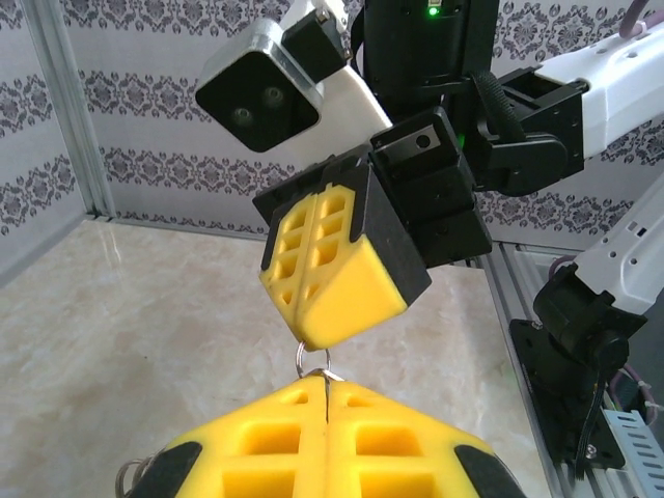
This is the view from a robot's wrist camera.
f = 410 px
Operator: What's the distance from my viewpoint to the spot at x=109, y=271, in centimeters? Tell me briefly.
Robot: Around 61.9 cm.
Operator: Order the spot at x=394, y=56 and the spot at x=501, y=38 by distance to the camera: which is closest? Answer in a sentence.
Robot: It looks like the spot at x=394, y=56 is nearer.
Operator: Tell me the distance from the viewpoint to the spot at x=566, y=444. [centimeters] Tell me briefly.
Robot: About 41.0 cm from the camera.
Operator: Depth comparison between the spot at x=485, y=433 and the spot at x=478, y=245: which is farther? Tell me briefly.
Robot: The spot at x=485, y=433, I'd say.
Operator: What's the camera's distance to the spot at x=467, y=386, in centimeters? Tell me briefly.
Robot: 47.5 cm.
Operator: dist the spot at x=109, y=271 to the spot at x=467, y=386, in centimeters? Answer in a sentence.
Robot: It's about 53.1 cm.
